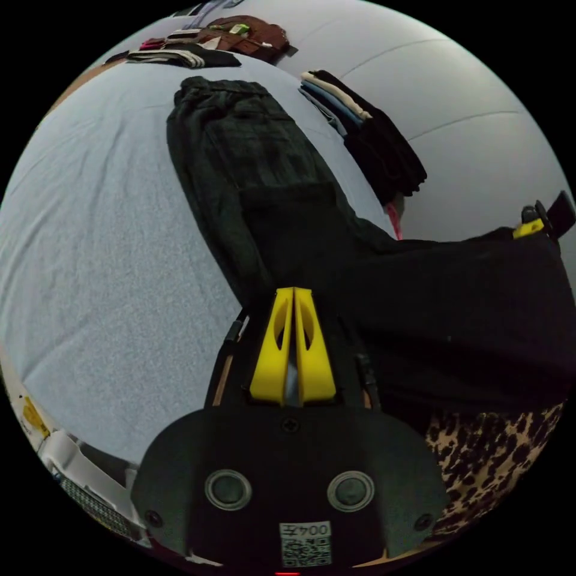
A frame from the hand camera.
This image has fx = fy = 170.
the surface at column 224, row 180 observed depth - 15.1 centimeters
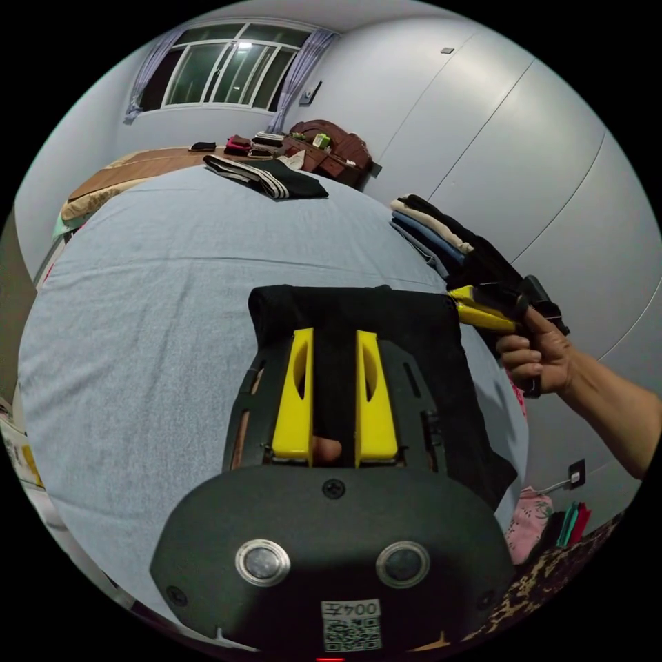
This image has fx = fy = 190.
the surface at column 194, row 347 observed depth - 15.6 centimeters
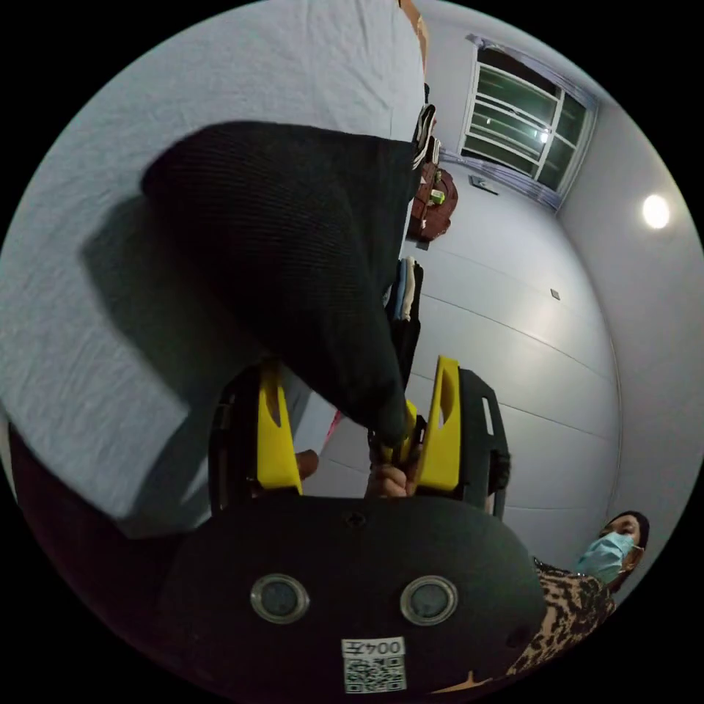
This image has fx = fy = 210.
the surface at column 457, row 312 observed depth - 118.0 centimeters
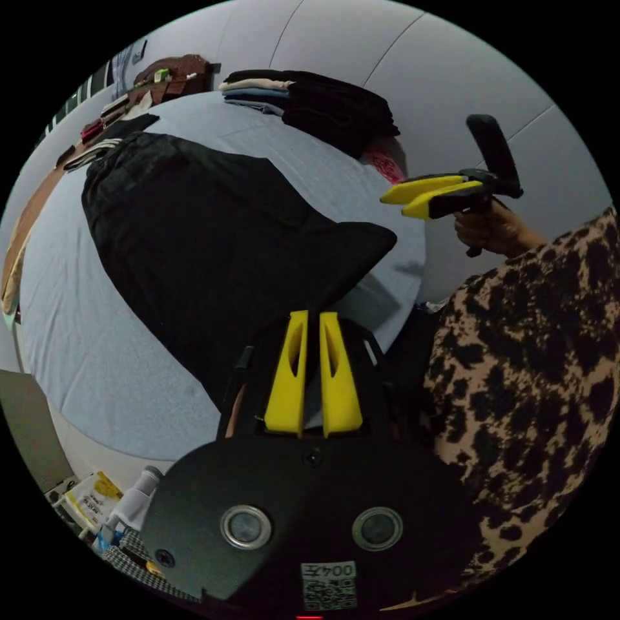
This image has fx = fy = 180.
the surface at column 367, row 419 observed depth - 6.2 centimeters
